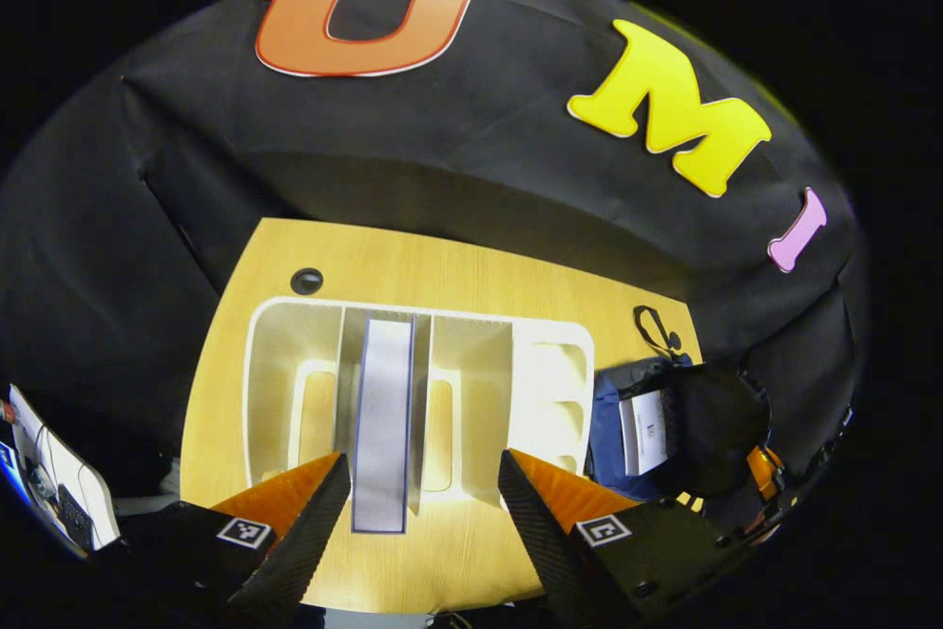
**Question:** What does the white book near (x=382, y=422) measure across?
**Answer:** 3.3 cm

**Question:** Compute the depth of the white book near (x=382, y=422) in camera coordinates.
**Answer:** 18.2 cm

